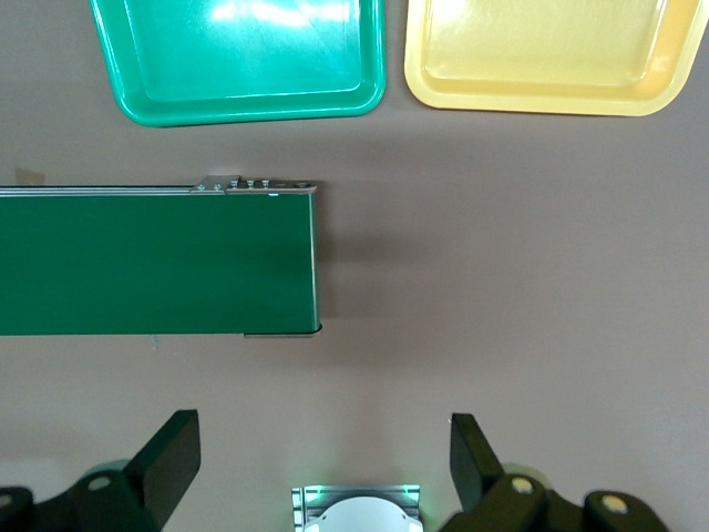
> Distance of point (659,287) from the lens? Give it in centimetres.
51.6 centimetres
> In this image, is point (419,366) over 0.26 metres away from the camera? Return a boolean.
true
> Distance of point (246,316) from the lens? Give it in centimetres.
44.2 centimetres
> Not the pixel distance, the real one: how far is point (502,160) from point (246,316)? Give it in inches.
12.3 inches
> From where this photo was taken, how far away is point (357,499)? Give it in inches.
25.3 inches
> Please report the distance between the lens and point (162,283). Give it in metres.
0.424 metres
